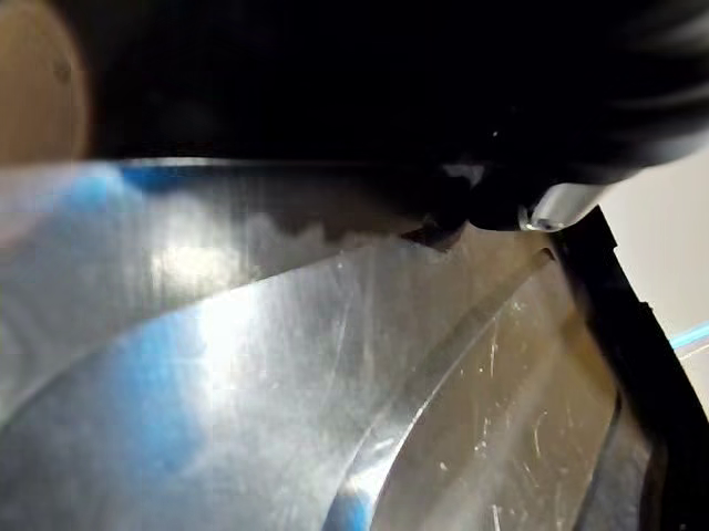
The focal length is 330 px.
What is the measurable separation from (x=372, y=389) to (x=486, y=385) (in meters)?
0.042

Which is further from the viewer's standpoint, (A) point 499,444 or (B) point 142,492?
(A) point 499,444

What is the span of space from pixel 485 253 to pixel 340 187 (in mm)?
61

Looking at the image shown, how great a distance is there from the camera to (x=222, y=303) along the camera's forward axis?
2.53 inches

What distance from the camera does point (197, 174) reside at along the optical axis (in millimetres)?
66

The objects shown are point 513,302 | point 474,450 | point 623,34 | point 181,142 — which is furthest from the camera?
point 513,302

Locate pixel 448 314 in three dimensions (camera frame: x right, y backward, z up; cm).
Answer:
(2.6, -10.0, -1.2)

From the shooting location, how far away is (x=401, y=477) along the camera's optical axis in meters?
0.077

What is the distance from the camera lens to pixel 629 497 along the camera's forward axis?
0.121 metres

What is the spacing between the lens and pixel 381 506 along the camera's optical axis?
2.82 inches

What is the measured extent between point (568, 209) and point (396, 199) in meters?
0.041

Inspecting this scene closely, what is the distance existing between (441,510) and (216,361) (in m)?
0.064

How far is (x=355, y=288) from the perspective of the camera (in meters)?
0.083

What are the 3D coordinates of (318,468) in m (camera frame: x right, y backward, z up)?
(-0.009, -0.068, -0.040)

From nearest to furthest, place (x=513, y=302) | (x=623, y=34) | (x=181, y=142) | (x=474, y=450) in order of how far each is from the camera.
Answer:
1. (x=623, y=34)
2. (x=181, y=142)
3. (x=474, y=450)
4. (x=513, y=302)

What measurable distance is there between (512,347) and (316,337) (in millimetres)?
73

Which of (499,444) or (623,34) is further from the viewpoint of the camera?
(499,444)

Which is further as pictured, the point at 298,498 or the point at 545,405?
the point at 545,405

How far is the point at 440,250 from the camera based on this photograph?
4.05 inches

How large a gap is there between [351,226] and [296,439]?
0.049 metres

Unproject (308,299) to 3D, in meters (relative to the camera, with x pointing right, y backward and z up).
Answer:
(-0.012, -0.075, -0.006)

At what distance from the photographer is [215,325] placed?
0.063 m

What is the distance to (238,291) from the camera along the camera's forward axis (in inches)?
2.62
